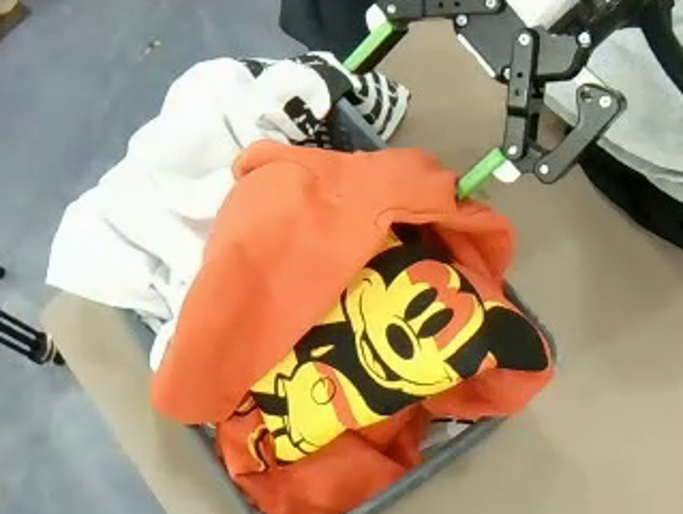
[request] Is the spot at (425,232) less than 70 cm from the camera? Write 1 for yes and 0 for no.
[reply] 1
